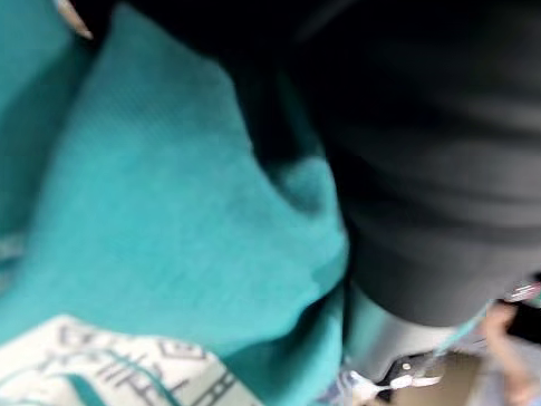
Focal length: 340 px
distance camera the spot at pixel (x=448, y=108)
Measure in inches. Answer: Around 2.8in.
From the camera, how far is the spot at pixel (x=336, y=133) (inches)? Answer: Around 3.3in.
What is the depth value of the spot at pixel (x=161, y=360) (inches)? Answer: Around 3.5in.
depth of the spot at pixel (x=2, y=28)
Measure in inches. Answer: Around 2.9in.
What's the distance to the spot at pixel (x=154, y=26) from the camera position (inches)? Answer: Around 2.9in.
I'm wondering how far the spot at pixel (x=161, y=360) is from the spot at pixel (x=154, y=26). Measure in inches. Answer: Around 3.3in.
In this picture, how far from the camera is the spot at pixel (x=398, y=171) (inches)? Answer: Around 3.2in.
